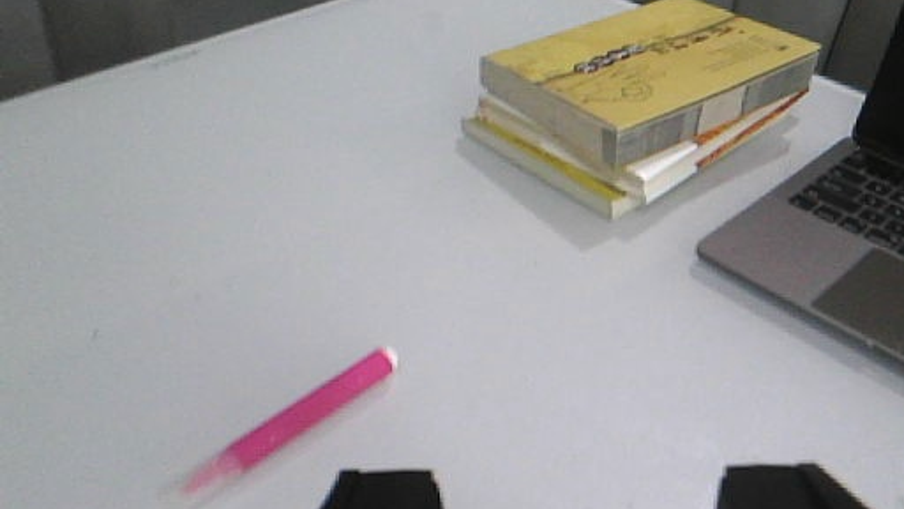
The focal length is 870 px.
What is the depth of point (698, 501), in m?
0.42
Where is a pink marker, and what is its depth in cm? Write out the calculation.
Pixel: (336, 393)
Endpoints: (181, 494), (394, 356)
Apparent size = √((394 - 181)² + (494 - 356)²) = 254 px
True size ≈ 11.9 cm
Distance = focal length · true size / apparent size = 870 · 11.9 / 254 = 40.8 cm
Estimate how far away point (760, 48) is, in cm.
64.6
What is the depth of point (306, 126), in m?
0.66
